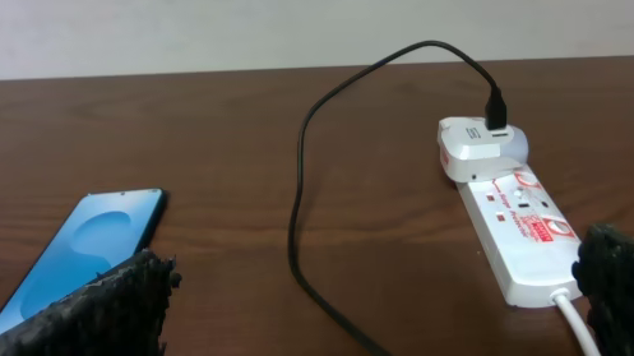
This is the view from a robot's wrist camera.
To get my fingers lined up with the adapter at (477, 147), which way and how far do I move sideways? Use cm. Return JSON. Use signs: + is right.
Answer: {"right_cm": 9.9}
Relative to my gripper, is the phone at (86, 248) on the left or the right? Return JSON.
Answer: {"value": "left"}
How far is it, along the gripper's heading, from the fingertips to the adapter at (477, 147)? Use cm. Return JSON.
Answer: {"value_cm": 23.1}
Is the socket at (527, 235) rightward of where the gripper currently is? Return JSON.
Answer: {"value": true}
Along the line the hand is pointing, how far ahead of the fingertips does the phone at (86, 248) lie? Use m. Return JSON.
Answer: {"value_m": 0.172}
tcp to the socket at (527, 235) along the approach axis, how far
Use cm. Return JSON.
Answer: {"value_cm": 16.2}
